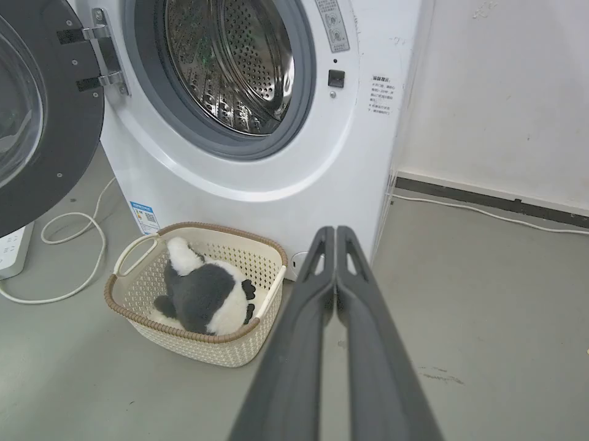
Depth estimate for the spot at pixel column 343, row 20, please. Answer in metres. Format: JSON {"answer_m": 0.360}
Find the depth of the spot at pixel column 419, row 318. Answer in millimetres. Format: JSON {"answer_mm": 653}
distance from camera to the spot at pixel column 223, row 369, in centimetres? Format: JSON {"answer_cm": 58.9}
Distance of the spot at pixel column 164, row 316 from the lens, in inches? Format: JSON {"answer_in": 26.0}
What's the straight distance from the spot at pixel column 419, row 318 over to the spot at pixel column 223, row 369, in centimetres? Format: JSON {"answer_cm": 42.6}
